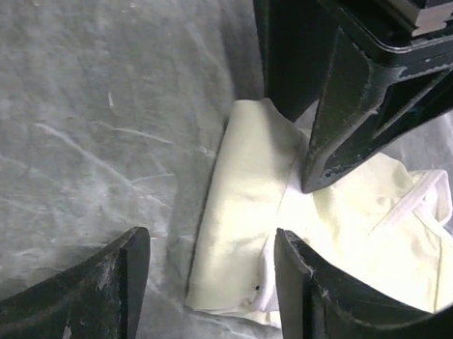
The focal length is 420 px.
How far should the end effector advance along its axis to be level with the cloth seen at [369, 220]? (in inches)
1.7

What's the horizontal offset of the cloth from the tool tip in this view? (in inches) Count right as positive.
3.0

